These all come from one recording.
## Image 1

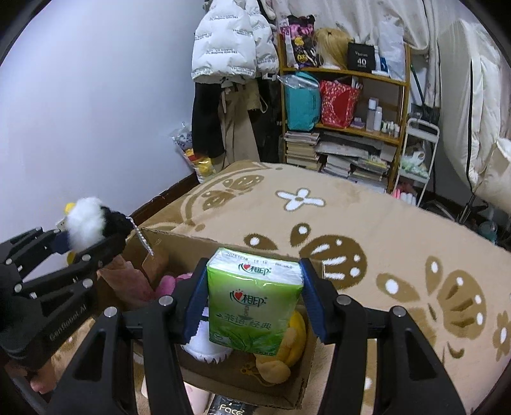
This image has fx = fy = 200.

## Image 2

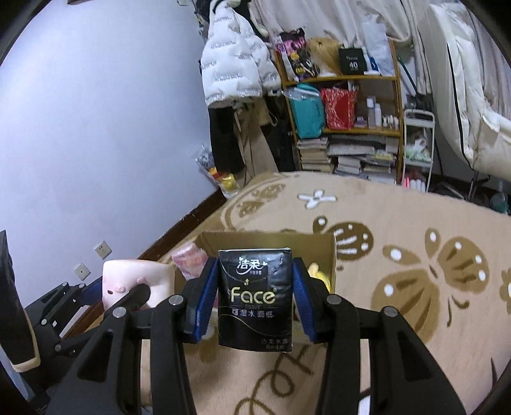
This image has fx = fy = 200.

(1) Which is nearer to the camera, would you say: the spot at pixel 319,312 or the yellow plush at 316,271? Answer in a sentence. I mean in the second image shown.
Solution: Measured from the camera, the closer of the spot at pixel 319,312 and the yellow plush at 316,271 is the spot at pixel 319,312.
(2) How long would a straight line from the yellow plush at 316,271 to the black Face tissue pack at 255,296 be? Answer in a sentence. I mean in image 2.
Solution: The distance separating the yellow plush at 316,271 and the black Face tissue pack at 255,296 is roughly 21.9 cm.
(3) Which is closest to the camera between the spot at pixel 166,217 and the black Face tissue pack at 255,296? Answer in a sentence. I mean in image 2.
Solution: Of the spot at pixel 166,217 and the black Face tissue pack at 255,296, the camera is closer to the black Face tissue pack at 255,296.
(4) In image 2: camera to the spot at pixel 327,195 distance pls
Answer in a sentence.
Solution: Seen from the camera, the spot at pixel 327,195 lies at a depth of 53.1 cm.
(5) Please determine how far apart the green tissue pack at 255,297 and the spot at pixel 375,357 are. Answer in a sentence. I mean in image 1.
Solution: The real-world distance between the green tissue pack at 255,297 and the spot at pixel 375,357 is approximately 23.0 cm.
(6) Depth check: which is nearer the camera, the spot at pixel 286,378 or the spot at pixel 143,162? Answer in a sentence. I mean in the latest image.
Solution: Of the spot at pixel 286,378 and the spot at pixel 143,162, nearest the camera position is the spot at pixel 286,378.
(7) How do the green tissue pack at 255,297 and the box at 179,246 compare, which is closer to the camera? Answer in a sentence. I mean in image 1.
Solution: Of the green tissue pack at 255,297 and the box at 179,246, the shallower in depth is the green tissue pack.
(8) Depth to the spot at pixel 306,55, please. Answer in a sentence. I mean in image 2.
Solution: The spot at pixel 306,55 has a depth from the camera of 85.6 cm.
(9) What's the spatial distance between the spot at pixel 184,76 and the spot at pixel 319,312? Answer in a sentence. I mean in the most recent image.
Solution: The spot at pixel 184,76 and the spot at pixel 319,312 are 149.4 cm apart.
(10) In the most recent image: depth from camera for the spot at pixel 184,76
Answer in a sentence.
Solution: The z-distance from the camera to the spot at pixel 184,76 is 106.9 cm.
